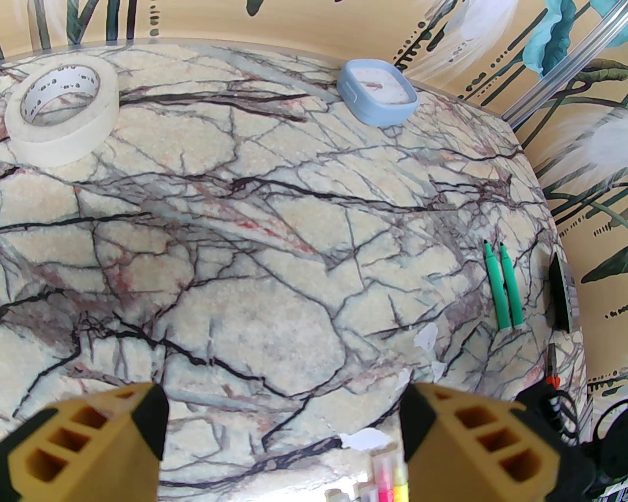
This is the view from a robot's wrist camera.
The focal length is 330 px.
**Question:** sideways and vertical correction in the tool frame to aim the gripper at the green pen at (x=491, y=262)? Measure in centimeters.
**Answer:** right 27.5, down 10.0

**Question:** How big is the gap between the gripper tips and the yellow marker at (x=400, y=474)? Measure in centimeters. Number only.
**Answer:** 22.1

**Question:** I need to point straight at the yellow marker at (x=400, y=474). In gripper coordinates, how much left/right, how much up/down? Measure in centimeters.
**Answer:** right 10.6, down 19.2

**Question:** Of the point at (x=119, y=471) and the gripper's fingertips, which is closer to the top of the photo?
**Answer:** the gripper's fingertips

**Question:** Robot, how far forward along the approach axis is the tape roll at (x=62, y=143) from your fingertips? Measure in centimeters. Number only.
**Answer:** 16.1

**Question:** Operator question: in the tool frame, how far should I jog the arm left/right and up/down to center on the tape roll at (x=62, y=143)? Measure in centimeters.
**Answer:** left 16.3, up 5.8

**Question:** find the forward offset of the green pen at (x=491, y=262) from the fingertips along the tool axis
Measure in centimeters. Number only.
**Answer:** 22.5

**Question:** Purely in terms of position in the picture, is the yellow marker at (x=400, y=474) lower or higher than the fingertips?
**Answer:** lower

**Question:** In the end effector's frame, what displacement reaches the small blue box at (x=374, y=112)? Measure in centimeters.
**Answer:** right 12.0, up 5.6, forward 30.7

